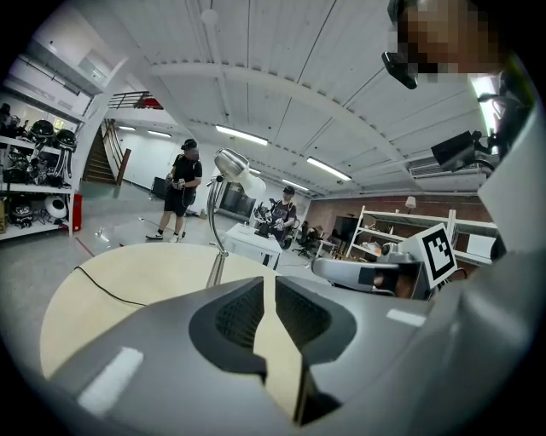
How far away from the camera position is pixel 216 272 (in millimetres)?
270

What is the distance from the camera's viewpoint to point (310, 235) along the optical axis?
4.410 m

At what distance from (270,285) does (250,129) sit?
11.654 ft

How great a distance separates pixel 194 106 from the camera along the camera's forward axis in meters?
2.368

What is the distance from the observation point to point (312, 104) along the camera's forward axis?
145.7 centimetres

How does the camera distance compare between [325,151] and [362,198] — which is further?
[362,198]

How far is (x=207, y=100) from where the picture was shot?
2.113 metres

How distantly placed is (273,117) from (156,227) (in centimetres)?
349.0

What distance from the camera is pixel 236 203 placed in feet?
16.453

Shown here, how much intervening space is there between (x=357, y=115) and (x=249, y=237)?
7.883 feet

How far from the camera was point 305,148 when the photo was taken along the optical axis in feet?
10.148

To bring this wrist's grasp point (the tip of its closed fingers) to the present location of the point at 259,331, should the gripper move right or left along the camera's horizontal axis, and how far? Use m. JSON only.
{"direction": "left", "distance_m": 0.039}

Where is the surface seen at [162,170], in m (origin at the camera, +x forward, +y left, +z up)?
(3.941, 4.070, 1.671)

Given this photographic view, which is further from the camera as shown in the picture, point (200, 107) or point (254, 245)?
point (200, 107)

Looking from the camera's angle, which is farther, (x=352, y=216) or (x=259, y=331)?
(x=352, y=216)

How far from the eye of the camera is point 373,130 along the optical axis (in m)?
1.547

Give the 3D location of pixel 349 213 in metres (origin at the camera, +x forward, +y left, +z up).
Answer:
(4.166, -2.851, 0.039)

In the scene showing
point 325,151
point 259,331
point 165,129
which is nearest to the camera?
point 259,331

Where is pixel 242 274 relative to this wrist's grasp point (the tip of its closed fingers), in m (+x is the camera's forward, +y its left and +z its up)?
(0.547, 0.154, -0.277)

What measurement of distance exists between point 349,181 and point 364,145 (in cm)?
204.0

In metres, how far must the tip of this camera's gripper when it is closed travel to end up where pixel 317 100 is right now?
2.257

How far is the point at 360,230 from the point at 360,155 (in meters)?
1.867

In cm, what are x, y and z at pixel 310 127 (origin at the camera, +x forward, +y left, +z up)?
(222.5, -83.1, 175.0)

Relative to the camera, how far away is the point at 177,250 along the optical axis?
0.614 m

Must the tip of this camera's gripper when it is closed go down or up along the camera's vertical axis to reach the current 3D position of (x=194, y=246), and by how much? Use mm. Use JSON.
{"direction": "down", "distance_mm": 153}

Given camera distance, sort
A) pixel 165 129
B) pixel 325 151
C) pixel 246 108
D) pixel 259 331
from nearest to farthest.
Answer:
pixel 259 331 → pixel 246 108 → pixel 325 151 → pixel 165 129

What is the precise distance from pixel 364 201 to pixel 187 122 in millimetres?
6129
